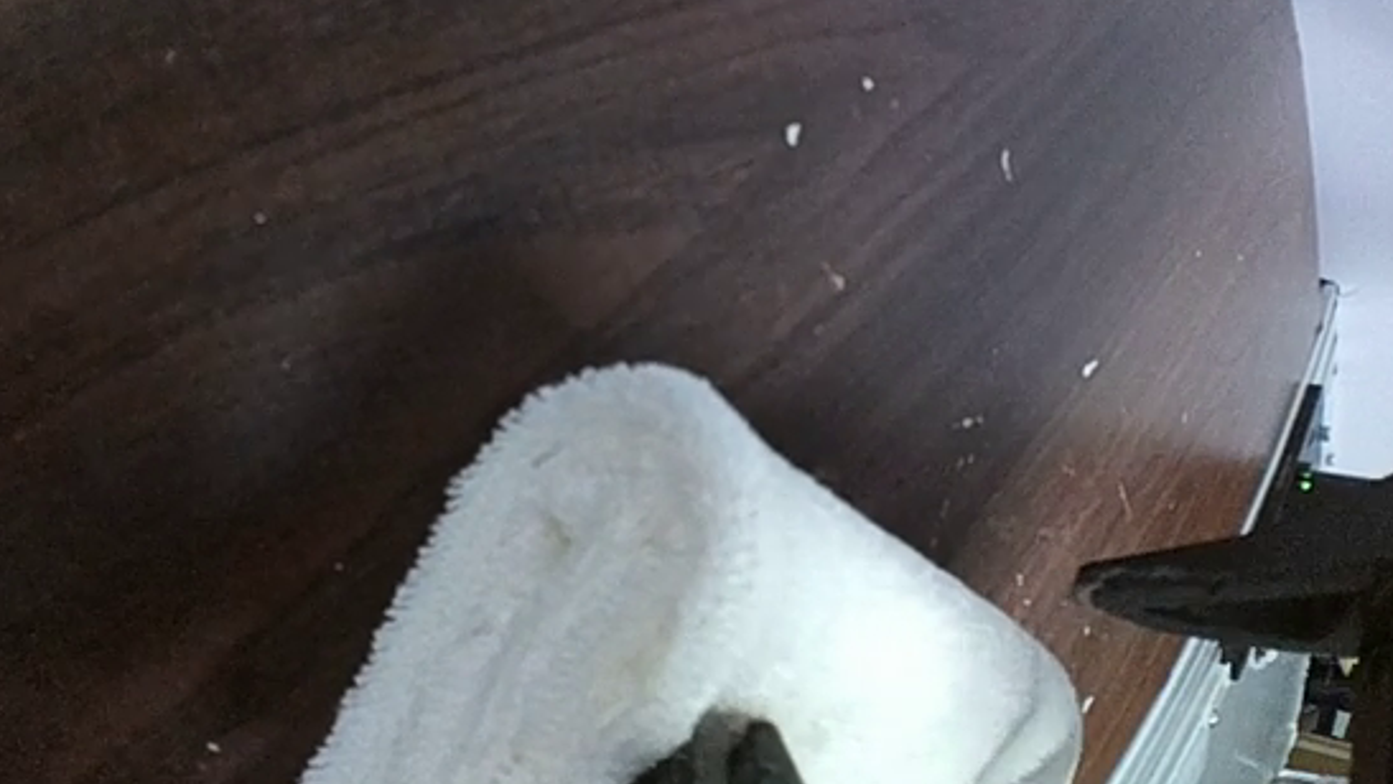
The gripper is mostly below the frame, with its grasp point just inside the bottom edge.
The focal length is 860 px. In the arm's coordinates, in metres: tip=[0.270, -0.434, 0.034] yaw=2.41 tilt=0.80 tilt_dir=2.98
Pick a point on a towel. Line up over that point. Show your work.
Towel: at (630, 576)
Spot straight below the gripper: (588, 687)
Offset right in the picture ≈ -0.012 m, after correcting for the viewing angle (in raw pixels, the point is right of the landing spot)
Offset up in the picture ≈ 0.027 m
Picture right, in the arm's axes = (cos(yaw), sin(yaw)) = (cos(2.41), sin(2.41)) = (-0.744, 0.668)
Picture up, in the arm's axes = (-sin(yaw), cos(yaw)) = (-0.668, -0.744)
Move = offset right × picture right + offset up × picture up = -0.012 × (-0.744, 0.668) + 0.027 × (-0.668, -0.744) = (-0.009, -0.028) m
Target = tip + move = (0.270, -0.434) + (-0.009, -0.028) = (0.261, -0.462) m
Length of the move = √((-0.009)² + (-0.028)²) = 0.029 m
Lined up before the move (within 0.02 m)? 0.029 ≥ 0.02, so no
